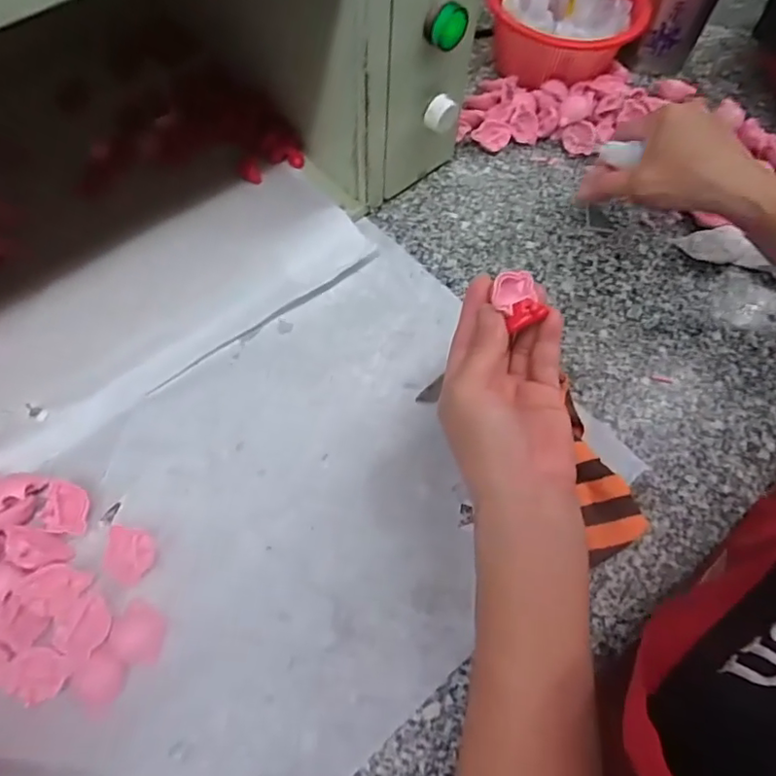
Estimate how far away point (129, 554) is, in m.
0.335
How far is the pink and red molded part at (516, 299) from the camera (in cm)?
32.2
